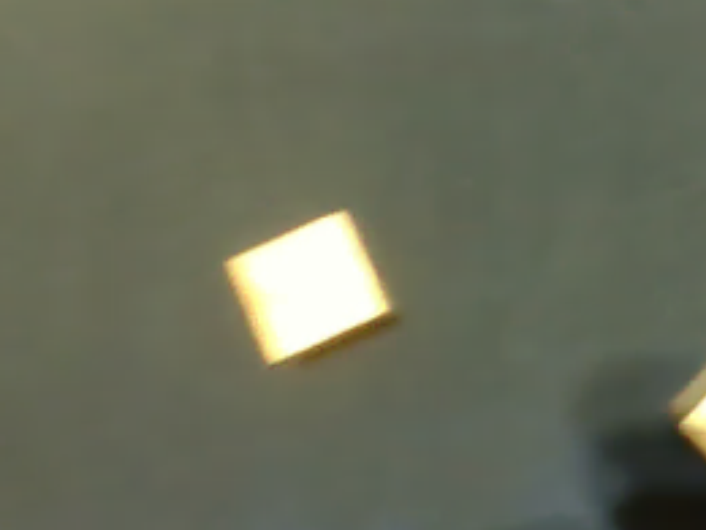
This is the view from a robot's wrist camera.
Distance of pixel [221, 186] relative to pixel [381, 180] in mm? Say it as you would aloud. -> Forty-six millimetres.
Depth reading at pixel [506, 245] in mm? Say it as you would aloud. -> Three hundred forty-eight millimetres.
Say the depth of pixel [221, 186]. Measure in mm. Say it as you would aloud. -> Three hundred sixty-two millimetres.
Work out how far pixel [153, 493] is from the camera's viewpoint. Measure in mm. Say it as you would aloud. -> Three hundred fifty-eight millimetres.
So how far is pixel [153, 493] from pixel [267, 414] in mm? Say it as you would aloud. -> Thirty-nine millimetres.
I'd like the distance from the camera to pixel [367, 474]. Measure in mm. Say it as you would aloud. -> Three hundred fifty millimetres.
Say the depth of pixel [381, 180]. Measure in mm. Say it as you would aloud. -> Three hundred fifty-five millimetres.
